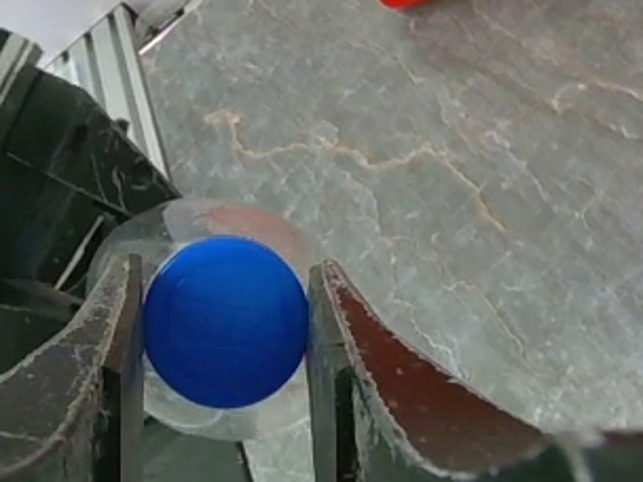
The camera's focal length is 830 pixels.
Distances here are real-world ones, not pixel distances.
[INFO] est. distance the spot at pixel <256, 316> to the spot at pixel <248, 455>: 34.0 centimetres
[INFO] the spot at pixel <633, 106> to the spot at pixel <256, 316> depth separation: 28.8 centimetres
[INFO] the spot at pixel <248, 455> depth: 46.3 centimetres
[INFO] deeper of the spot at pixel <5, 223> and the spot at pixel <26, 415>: the spot at pixel <5, 223>
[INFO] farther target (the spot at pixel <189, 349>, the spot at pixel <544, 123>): the spot at pixel <544, 123>
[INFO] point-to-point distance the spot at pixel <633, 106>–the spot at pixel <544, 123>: 4.5 centimetres
